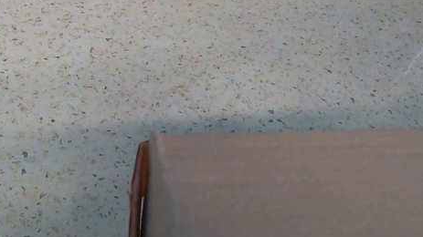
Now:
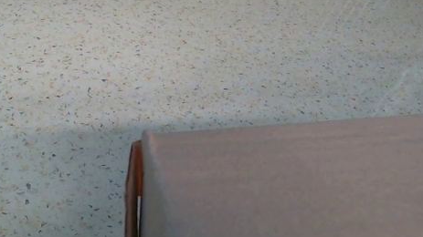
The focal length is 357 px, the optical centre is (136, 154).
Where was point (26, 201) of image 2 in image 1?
[23, 171]
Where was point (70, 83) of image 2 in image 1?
[71, 43]
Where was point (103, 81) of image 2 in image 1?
[107, 40]
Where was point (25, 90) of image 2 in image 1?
[20, 51]
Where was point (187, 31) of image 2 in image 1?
out of view
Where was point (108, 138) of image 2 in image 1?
[113, 101]
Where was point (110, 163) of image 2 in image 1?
[115, 128]
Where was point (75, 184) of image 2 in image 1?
[77, 152]
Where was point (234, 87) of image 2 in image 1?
[252, 45]
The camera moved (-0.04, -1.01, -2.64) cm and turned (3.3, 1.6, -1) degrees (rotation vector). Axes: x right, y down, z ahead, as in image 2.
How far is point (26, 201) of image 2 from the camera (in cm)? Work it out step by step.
Same point in image 1: (23, 171)
Lens distortion: small
Without the rotation = (23, 171) rotated by (-3.3, -1.6, 1) degrees = (11, 190)
Parallax in x = 11 - 26 = -15 px
Pixels from centre = 11 - 136 = -125 px
Depth = (focal length * move right - pixels from centre * move ahead) / parallax = (357 * (-0.04) - (-125) * (-2.64)) / (-15) = (-14.28 - 330) / (-15) = -344.28 / (-15) = 23.0 cm
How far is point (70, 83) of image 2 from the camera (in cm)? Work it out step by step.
Same point in image 1: (71, 43)
Lens distortion: small
Without the rotation = (71, 43) rotated by (-3.3, -1.6, 1) degrees = (64, 63)
Parallax in y = 63 - 83 = -20 px
Pixels from centre = 63 - 154 = -91 px
Depth = (focal length * move down - pixels from centre * move ahead) / parallax = (357 * (-1.01) - (-91) * (-2.64)) / (-20) = (-360.57 - 240.24) / (-20) = -600.81 / (-20) = 30.0 cm
